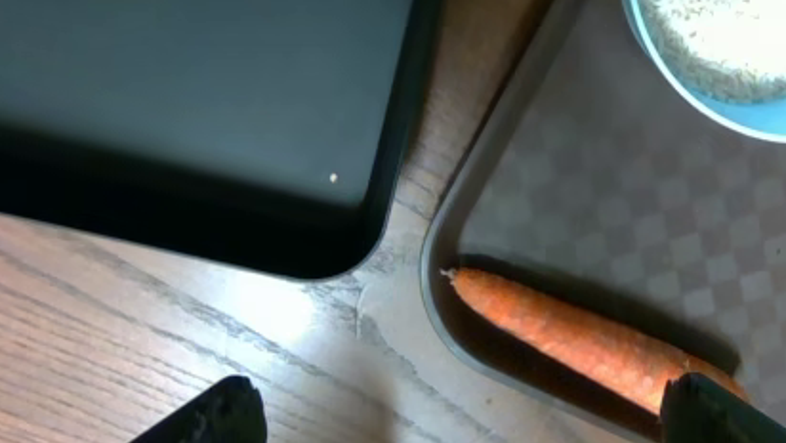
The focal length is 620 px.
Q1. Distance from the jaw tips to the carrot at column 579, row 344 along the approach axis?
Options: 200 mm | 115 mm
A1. 115 mm

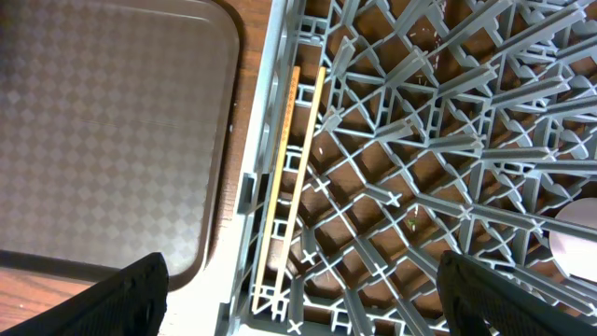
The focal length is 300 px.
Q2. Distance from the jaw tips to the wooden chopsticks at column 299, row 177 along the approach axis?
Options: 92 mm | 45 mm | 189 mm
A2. 189 mm

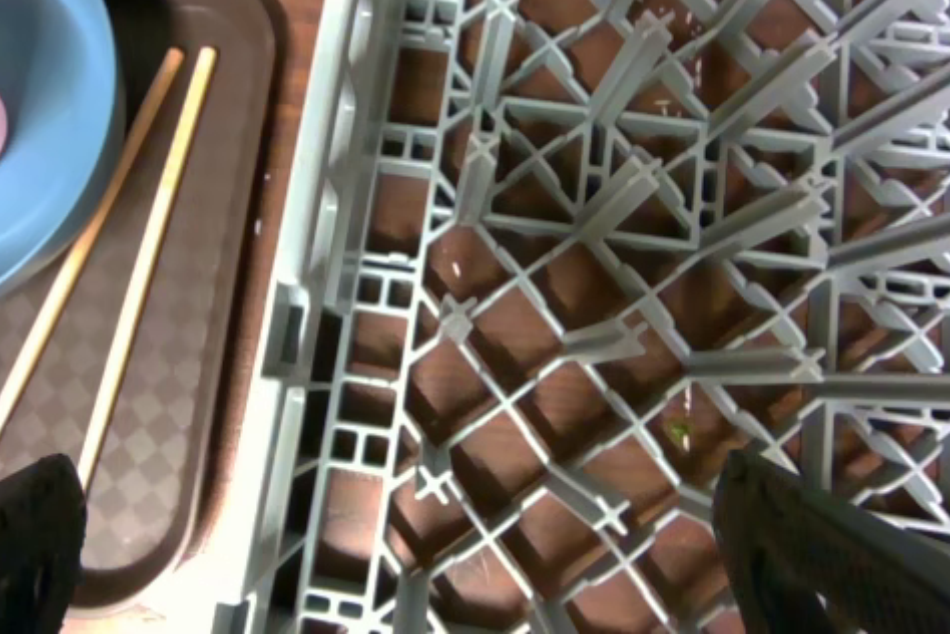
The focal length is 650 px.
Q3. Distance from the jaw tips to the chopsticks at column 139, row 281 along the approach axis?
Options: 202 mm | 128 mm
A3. 202 mm

